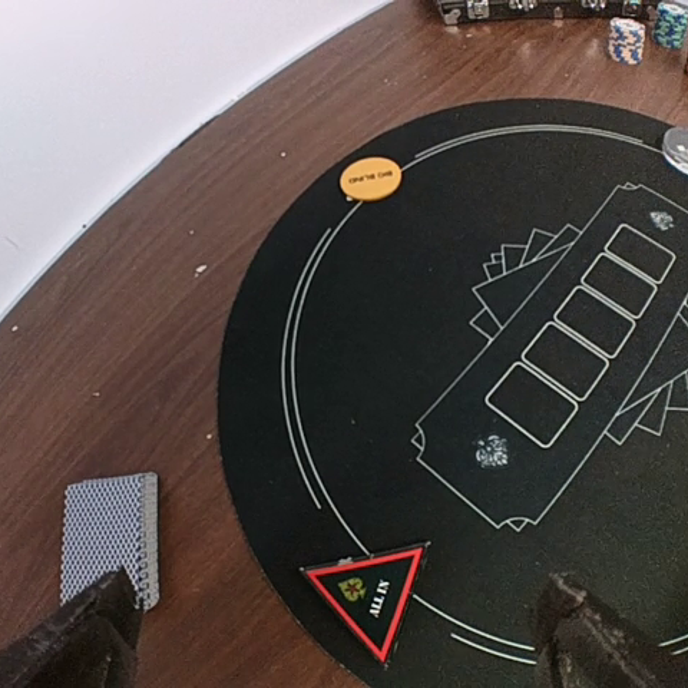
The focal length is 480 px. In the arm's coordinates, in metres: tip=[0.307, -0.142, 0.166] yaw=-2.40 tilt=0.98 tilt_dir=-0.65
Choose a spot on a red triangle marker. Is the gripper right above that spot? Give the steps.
Red triangle marker: at (366, 591)
Going straight down, the gripper lands at: (408, 610)
Offset right in the picture ~ -0.020 m
Offset up in the picture ~ 0.010 m
Picture right, in the arm's axes = (cos(yaw), sin(yaw)) = (cos(-2.40), sin(-2.40)) = (-0.737, -0.675)
Picture up, in the arm's axes = (-sin(yaw), cos(yaw)) = (0.675, -0.737)
Move = offset right * picture right + offset up * picture up = -0.020 * (-0.737, -0.675) + 0.010 * (0.675, -0.737) = (0.021, 0.006) m
Goal = tip + move = (0.307, -0.142) + (0.021, 0.006) = (0.328, -0.136) m
Distance to move = sqrt(0.021**2 + 0.006**2) = 0.022 m
Lined up (within 0.02 m)? 0.022 >= 0.02, so no
